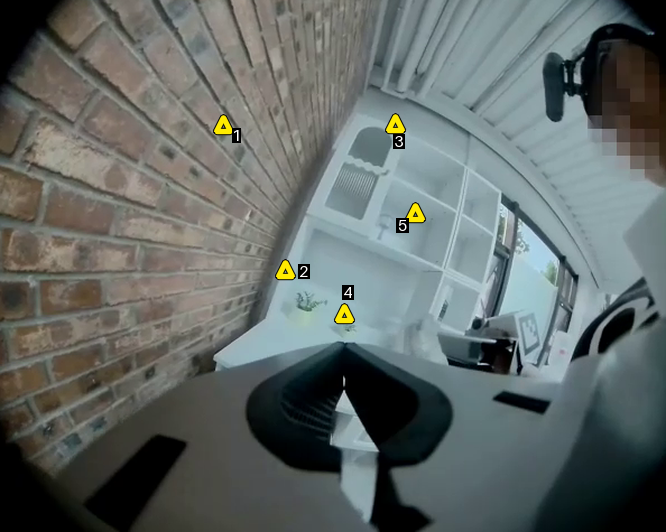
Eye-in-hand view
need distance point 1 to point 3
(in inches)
54.3

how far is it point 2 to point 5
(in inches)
31.3

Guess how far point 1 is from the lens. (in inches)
10.0

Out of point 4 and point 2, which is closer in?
point 2

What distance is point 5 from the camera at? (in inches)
36.0

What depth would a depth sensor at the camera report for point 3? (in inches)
41.8

